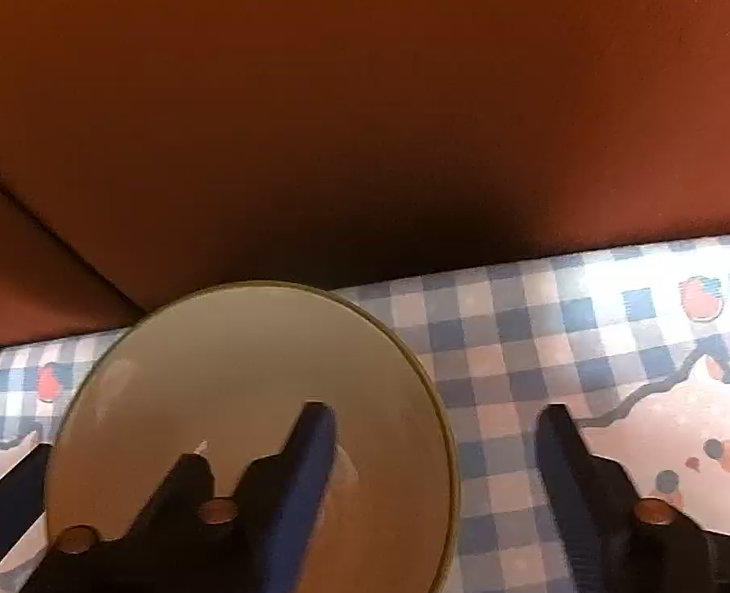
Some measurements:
I'd like the distance from the camera to the spot at x=291, y=93. Report lengths in cm. Digits only. 14.7
Give me the direct distance from the spot at x=521, y=489 to the spot at x=430, y=51. Report lengths in cm. Digits only. 15.4
Estimate the true distance between the spot at x=146, y=51 and the spot at x=138, y=396. Report lengths in cm. Digits only. 10.9
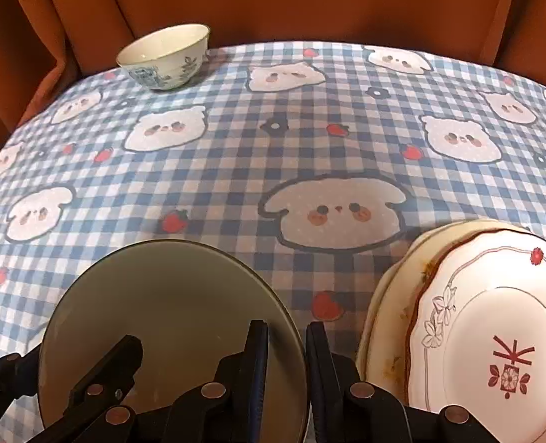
I'd like the distance from the camera to the spot at x=132, y=28. Report lengths in cm. Digits only. 40.4
Give me the direct distance from the spot at x=50, y=282 to the spot at x=82, y=30. Report lengths in cm. Digits only. 41.9
Estimate the true distance between the spot at x=265, y=87 and the spot at x=132, y=28. Report lengths in cm. Digits only. 27.8
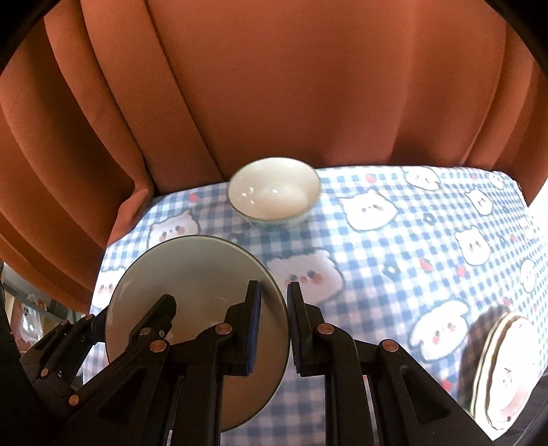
I'd like the distance from the camera to the spot at x=242, y=289. Report lengths in cm. Digits only. 13.2
Give me the direct distance from the spot at x=321, y=261 to the spot at x=129, y=216. Report lengths in cm. Digits only. 34.4
Estimate the true distance between the spot at x=242, y=289 and the spot at x=242, y=269. Report lengths in cm. Digits only. 1.5
